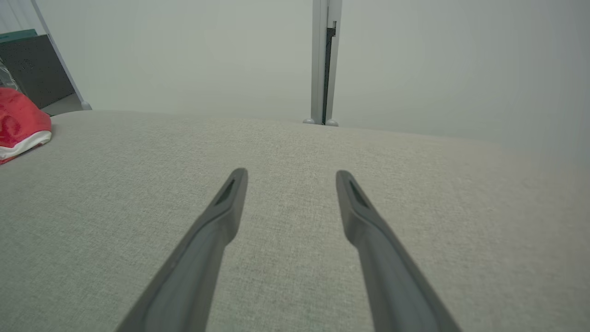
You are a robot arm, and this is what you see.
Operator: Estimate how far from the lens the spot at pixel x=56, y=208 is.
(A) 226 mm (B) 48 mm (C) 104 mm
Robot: A
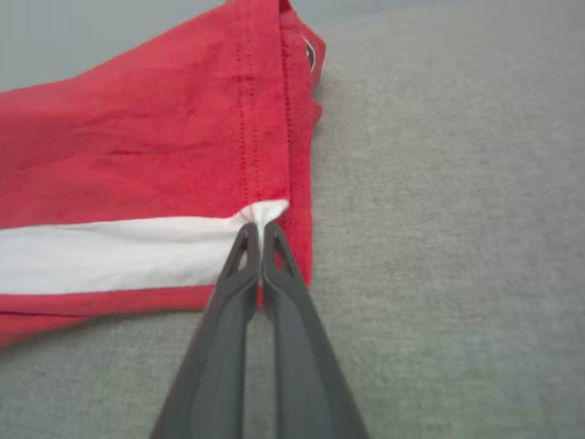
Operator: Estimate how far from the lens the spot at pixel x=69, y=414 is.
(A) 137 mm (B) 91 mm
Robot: B
